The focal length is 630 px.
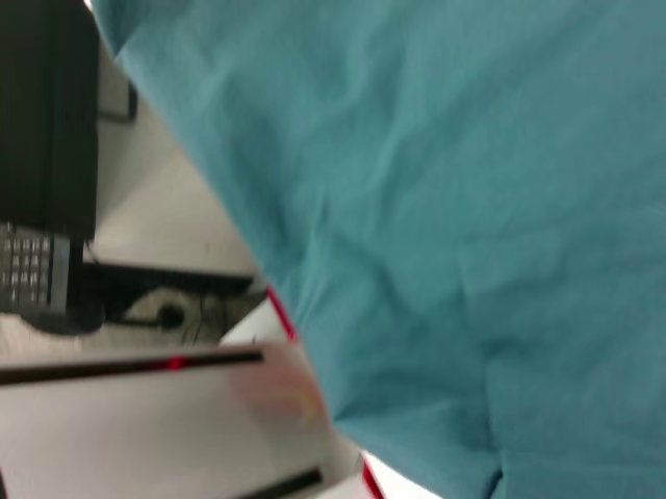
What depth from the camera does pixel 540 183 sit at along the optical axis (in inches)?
10.36

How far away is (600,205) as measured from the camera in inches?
10.02

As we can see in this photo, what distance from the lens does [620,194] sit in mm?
251

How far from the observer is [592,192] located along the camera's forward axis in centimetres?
25.5

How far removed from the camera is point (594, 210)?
0.838 feet
